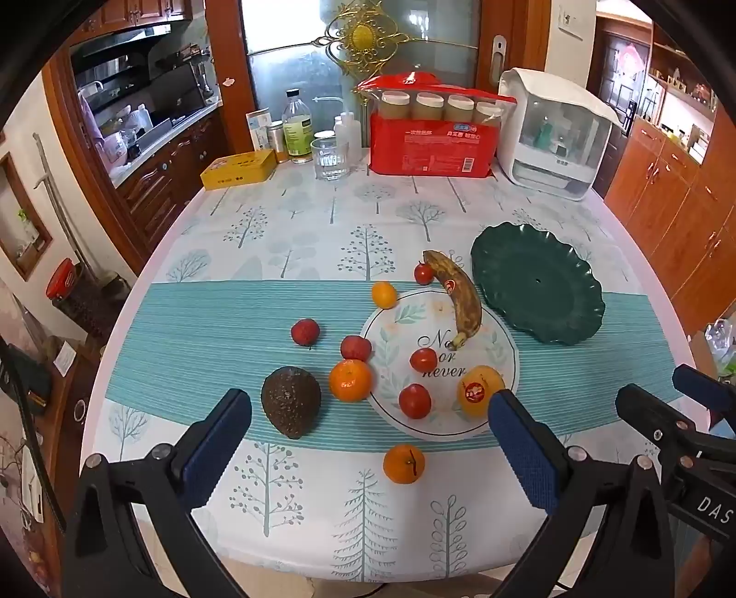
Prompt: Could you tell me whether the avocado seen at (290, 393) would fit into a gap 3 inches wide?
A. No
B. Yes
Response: B. Yes

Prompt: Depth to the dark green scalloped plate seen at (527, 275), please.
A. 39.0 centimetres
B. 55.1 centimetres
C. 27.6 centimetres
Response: A. 39.0 centimetres

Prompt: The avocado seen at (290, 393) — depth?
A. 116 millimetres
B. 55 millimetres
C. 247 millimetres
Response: C. 247 millimetres

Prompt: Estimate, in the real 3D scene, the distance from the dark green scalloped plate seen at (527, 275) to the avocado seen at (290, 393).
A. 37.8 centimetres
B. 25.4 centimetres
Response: A. 37.8 centimetres

